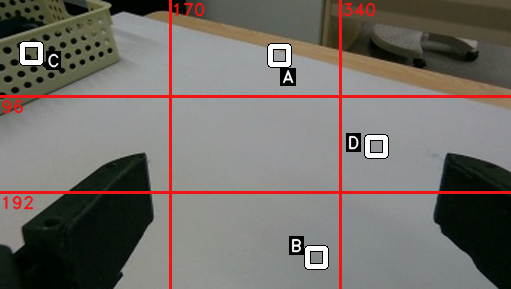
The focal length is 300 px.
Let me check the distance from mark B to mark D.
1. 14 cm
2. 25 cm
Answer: 1
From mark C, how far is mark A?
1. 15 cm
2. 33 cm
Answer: 2
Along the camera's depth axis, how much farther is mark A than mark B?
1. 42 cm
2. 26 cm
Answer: 2
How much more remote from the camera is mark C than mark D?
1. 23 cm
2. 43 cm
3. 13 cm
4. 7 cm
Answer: 4
